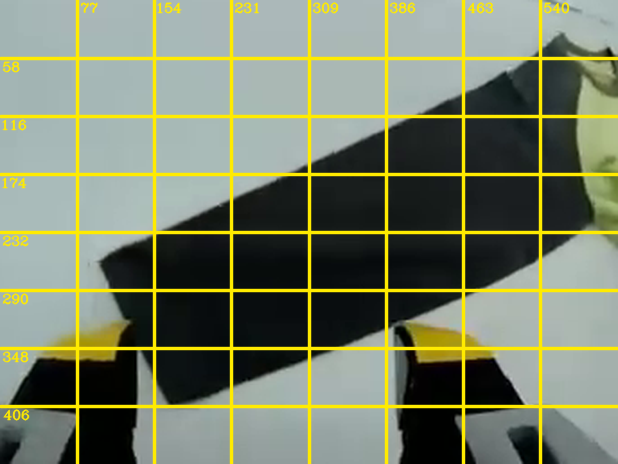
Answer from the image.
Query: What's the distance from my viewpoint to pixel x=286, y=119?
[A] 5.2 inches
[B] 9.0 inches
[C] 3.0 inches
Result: B
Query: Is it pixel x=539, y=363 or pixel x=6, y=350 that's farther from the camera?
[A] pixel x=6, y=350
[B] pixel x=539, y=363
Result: B
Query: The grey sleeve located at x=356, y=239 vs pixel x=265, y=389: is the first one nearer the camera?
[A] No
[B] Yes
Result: A
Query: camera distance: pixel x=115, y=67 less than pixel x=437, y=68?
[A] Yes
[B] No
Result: A
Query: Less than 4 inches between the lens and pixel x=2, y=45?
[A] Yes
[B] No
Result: B
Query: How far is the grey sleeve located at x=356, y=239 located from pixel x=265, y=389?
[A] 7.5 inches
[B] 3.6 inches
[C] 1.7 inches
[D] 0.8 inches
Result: B
